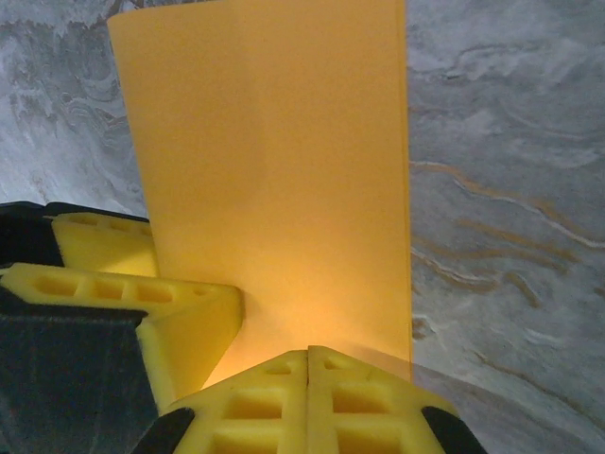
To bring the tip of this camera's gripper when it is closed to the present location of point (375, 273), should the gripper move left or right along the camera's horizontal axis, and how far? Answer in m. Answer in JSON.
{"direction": "right", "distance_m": 0.018}

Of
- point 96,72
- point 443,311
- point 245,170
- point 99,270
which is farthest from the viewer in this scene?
point 96,72

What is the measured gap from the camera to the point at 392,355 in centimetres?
10.0

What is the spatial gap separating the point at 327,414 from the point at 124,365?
5.4 cm

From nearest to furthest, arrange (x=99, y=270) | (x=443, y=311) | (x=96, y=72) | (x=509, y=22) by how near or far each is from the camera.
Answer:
(x=509, y=22) < (x=443, y=311) < (x=99, y=270) < (x=96, y=72)

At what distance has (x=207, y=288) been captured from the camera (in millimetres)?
113

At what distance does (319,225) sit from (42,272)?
0.074m

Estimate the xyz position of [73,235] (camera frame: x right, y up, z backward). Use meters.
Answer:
(-0.083, -0.003, -0.131)

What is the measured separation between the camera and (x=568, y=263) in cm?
6.8

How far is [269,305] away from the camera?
4.65 inches

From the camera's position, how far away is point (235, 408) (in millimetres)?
71

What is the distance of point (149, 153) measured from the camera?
11.9cm

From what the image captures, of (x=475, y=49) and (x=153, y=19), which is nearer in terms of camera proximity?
(x=475, y=49)

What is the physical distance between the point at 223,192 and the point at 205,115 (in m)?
0.023

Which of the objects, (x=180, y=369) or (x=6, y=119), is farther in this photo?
(x=6, y=119)

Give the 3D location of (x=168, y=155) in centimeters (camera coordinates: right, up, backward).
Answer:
(-4.2, 2.2, -11.5)

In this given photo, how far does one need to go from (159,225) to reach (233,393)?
2.94 inches

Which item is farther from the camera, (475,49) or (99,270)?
(99,270)

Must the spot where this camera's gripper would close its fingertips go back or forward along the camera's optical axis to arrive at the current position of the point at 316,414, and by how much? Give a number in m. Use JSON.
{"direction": "back", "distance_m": 0.032}

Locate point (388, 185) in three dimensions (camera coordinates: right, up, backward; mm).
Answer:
(20, 10, -88)

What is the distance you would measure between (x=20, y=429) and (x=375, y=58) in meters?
0.117

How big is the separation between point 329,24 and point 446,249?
5.8 cm

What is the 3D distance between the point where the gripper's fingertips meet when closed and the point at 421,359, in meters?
0.029

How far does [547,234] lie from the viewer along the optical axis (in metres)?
0.069

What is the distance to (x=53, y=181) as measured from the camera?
0.887 ft

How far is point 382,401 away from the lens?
7.0 centimetres

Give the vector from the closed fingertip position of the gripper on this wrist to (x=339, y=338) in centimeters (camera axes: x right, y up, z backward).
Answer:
(1.0, 0.3, -1.5)
